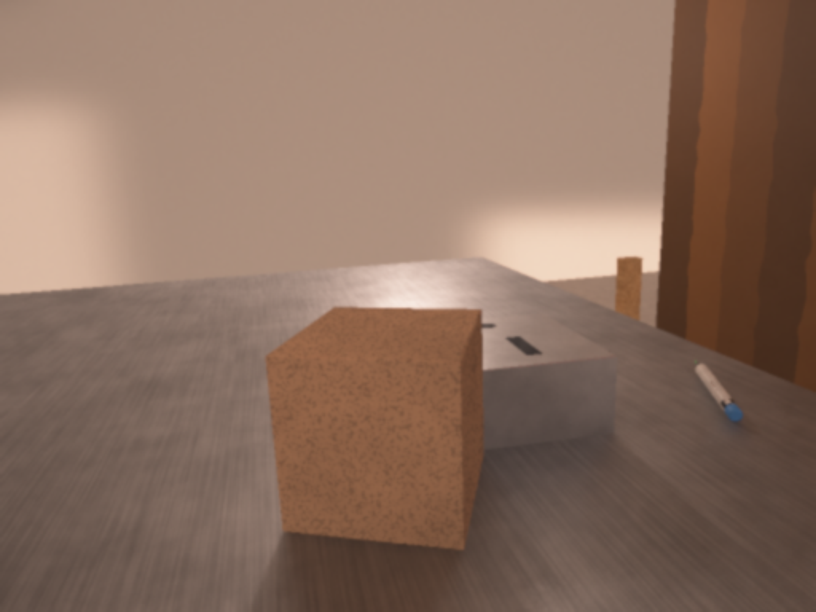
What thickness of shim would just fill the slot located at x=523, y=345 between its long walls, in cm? 1.0
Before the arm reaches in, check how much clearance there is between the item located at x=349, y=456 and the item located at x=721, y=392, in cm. 14.4
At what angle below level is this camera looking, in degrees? 14
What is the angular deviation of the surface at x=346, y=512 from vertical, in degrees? 0
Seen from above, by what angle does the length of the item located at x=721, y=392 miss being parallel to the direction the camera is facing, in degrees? 13
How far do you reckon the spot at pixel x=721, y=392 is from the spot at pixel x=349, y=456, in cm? 24.4
